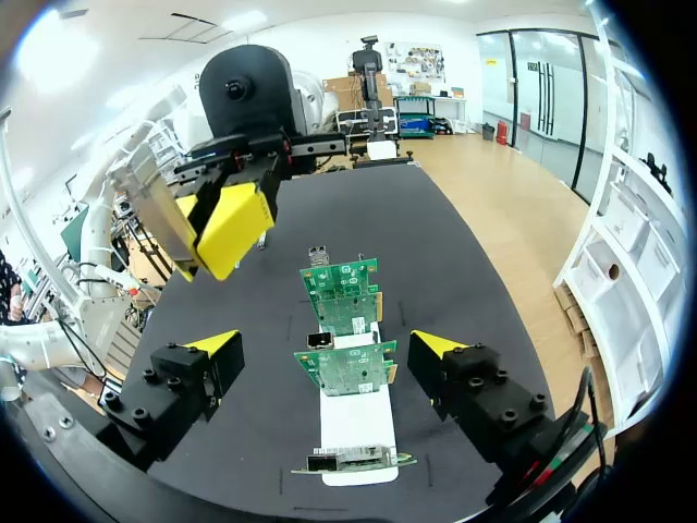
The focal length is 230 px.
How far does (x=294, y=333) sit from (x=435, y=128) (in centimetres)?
388.6

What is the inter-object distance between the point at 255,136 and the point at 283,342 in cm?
26.3

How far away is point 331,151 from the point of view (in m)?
0.14

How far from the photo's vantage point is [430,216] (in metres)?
0.46

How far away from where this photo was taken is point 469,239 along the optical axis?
386 millimetres

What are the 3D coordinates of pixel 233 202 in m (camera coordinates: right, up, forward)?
(-0.042, 0.022, 0.088)

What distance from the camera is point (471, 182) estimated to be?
6.410ft

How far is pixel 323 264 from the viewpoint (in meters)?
0.19

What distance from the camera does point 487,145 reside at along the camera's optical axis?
2.77 metres

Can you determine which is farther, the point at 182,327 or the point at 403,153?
the point at 403,153

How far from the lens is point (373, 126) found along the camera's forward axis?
2009 millimetres

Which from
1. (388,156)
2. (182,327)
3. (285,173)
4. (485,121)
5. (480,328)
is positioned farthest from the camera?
(485,121)

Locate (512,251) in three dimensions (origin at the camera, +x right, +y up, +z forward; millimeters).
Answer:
(1232, 18, 1235)

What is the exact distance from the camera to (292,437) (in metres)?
0.20

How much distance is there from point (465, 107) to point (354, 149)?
2581mm

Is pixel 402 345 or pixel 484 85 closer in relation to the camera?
pixel 402 345

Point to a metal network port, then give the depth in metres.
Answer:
(317, 339), 0.135 metres

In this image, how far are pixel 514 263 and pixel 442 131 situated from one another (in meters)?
2.93
